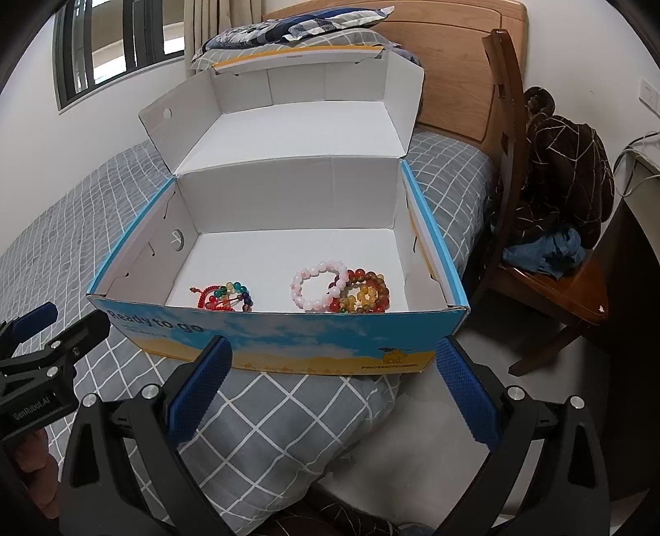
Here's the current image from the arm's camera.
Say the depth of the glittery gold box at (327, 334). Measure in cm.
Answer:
not in frame
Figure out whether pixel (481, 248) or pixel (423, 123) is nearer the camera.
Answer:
pixel (481, 248)
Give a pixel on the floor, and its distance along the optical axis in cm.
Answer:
(412, 445), 60.4 cm
